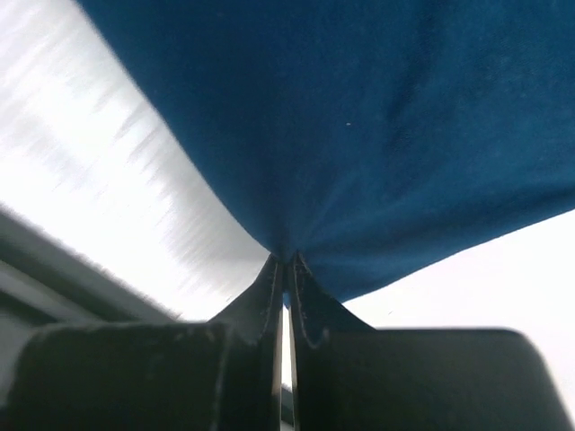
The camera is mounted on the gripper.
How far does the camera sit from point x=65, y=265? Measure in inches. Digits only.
5.5
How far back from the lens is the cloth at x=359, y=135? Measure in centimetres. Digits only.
13.3
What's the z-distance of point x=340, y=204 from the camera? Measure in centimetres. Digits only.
14.3
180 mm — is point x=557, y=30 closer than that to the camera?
yes
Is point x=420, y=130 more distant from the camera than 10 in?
no
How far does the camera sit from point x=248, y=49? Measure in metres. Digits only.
0.114
